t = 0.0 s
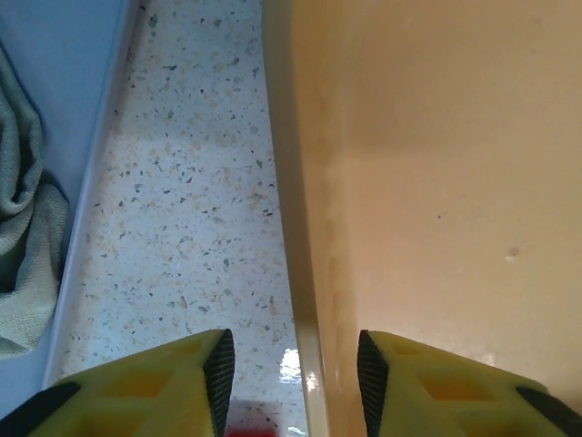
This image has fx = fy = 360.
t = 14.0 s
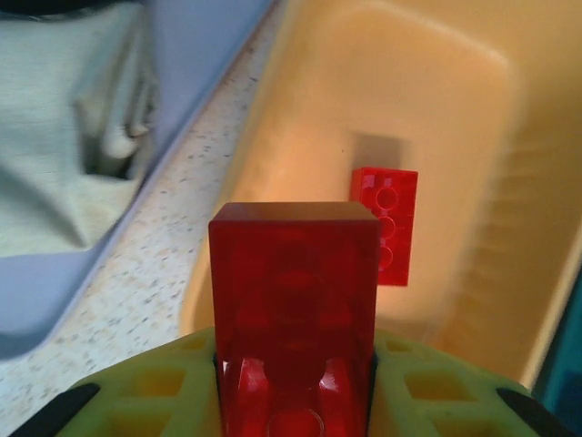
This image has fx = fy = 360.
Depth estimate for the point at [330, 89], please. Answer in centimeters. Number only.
20.9
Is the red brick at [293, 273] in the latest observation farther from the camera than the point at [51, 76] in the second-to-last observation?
No.
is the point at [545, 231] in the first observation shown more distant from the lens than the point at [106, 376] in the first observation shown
Yes.
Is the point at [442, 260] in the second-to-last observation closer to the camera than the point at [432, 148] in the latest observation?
Yes.
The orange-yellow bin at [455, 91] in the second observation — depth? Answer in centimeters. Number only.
21.6
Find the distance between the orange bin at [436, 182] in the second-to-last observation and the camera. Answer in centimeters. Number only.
13.3
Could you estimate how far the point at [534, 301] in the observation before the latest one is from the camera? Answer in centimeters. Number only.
14.5
